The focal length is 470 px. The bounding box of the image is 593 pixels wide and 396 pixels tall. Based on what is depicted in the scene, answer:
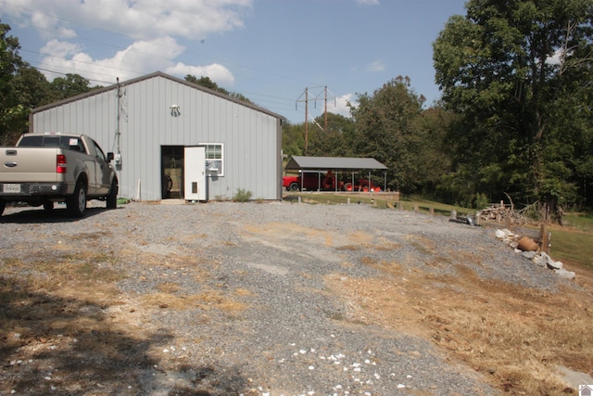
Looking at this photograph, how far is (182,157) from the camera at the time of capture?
75.0 ft

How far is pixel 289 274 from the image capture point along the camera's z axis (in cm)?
762

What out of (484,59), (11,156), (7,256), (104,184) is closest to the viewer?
(7,256)

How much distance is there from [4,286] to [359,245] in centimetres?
700

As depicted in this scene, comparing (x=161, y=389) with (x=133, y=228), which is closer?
(x=161, y=389)

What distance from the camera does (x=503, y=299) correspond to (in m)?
8.24

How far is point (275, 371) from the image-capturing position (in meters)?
4.11

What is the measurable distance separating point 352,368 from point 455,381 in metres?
0.96

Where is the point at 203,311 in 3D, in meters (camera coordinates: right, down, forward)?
(-1.10, 1.33, 5.48)

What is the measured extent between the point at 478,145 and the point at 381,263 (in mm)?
21909

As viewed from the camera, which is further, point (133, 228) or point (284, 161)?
point (284, 161)

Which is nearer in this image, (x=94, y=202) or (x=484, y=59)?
(x=94, y=202)

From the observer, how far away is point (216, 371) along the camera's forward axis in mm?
3967

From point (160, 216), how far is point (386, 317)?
299 inches

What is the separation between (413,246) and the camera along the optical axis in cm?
1107

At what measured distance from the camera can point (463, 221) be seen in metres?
16.5

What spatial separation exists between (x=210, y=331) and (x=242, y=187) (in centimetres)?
1473

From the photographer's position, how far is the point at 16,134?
35500mm

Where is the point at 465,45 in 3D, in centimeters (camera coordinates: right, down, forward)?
(913, -820, 2509)

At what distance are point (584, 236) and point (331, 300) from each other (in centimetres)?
2121

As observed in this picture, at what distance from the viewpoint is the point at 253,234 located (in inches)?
420

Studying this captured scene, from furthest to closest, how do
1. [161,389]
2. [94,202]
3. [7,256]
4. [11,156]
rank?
[94,202], [11,156], [7,256], [161,389]

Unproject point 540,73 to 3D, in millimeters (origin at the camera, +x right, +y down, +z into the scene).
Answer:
(13503, -6867, 25719)
